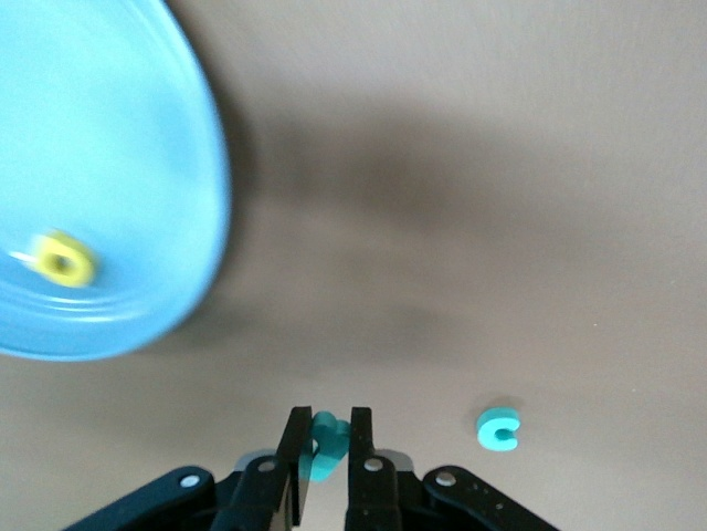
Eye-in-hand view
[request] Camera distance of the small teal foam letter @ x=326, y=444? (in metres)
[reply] The depth is 0.147 metres.
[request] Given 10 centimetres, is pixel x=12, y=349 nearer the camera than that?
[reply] No.
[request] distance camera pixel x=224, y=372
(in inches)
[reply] Its depth is about 9.1 inches.
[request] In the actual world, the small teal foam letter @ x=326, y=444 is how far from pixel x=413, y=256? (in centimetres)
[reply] My estimate is 8.8 centimetres.
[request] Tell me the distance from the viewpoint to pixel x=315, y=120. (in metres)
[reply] It's about 0.170 metres away.
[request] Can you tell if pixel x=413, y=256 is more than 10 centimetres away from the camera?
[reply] Yes.
